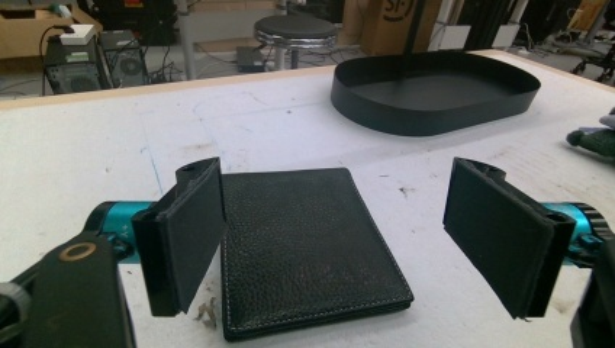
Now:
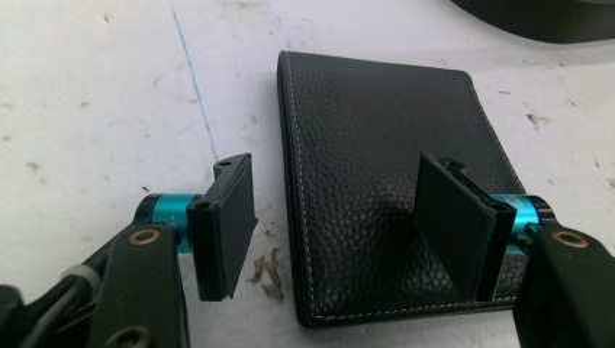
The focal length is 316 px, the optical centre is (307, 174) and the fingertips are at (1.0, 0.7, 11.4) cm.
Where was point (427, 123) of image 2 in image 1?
[317, 205]
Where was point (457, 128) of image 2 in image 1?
[337, 206]
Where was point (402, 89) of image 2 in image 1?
[302, 186]
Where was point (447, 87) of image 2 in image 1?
[331, 180]
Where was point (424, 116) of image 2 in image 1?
[315, 201]
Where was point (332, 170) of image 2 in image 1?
[247, 243]
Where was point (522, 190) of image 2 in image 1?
[383, 241]
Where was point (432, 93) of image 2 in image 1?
[323, 185]
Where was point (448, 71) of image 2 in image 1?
[334, 169]
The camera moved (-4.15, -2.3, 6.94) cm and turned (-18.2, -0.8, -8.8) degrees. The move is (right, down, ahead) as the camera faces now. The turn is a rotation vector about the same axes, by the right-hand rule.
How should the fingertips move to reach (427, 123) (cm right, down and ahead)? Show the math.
In image 1: (317, 205)
Lens distortion: small
With the camera's turn undone = (317, 205) rotated by (18.2, 0.8, 8.8) degrees = (325, 105)
Shift in x = 325 - 427 = -102 px
Pixels from centre = 325 - 307 = 18 px
Depth = (focal length * move right - pixels from centre * move ahead) / shift = (316 * (-4.15) - 18 * 6.94) / (-102) = (-1311.4 - 124.92) / (-102) = -1436.32 / (-102) = 14.1 cm
Right of the camera = (x - centre x) * depth / focal length = (427 - 307) * 14.1 / 316 = 5.4 cm
Down from the camera = (y - centre y) * depth / focal length = (123 - 174) * 14.1 / 316 = -2.3 cm
Offset = (right, down, depth) - fingertips = (5.4, -2.3, 14.1) - (1.0, 0.7, 11.4) = (4.4, -3.0, 2.7) cm
Between the fingers? no
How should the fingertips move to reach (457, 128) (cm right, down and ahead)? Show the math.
In image 1: (337, 206)
Lens distortion: small
With the camera's turn undone = (337, 206) rotated by (18.2, 0.8, 8.8) degrees = (345, 110)
Shift in x = 345 - 457 = -112 px
Pixels from centre = 345 - 307 = 38 px
Depth = (focal length * move right - pixels from centre * move ahead) / shift = (316 * (-4.15) - 38 * 6.94) / (-112) = (-1311.4 - 263.72) / (-112) = -1575.12 / (-112) = 14.1 cm
Right of the camera = (x - centre x) * depth / focal length = (457 - 307) * 14.1 / 316 = 6.7 cm
Down from the camera = (y - centre y) * depth / focal length = (128 - 174) * 14.1 / 316 = -2.1 cm
Offset = (right, down, depth) - fingertips = (6.7, -2.1, 14.1) - (1.0, 0.7, 11.4) = (5.7, -2.8, 2.7) cm
Between the fingers? no
